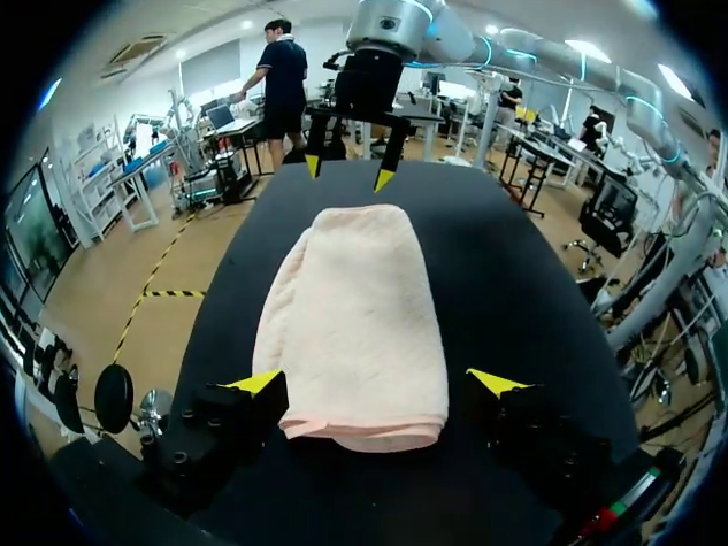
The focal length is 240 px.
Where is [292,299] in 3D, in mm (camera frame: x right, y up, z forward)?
(-94, -35, 313)

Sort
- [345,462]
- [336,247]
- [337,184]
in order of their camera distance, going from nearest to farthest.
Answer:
[345,462] < [336,247] < [337,184]

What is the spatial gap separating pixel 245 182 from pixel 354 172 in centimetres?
195.2

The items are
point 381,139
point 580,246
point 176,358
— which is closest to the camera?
point 176,358

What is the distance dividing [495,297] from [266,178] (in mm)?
2432

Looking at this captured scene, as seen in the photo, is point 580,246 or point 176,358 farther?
point 580,246

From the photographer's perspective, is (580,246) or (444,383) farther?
(580,246)

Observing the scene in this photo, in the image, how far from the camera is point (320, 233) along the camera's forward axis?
0.38m

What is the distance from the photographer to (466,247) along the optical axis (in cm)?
41.1

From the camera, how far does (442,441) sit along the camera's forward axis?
19.7cm

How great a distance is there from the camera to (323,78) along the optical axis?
8.765ft

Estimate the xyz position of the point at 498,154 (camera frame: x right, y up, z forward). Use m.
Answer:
(2.108, 1.907, 3.112)

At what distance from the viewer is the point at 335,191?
546 mm

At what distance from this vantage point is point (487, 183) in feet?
2.08

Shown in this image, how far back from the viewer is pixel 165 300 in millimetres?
1157

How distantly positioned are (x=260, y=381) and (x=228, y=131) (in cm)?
202.9

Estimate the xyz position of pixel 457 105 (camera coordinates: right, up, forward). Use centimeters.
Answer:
(133.0, 247.9, 275.8)

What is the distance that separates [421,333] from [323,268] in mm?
167

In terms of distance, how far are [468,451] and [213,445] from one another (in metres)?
0.25

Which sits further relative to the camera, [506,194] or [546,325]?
[506,194]

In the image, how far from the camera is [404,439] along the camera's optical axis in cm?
18.7

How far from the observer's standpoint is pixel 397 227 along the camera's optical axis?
1.223 ft

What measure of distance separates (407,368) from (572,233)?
2630 mm
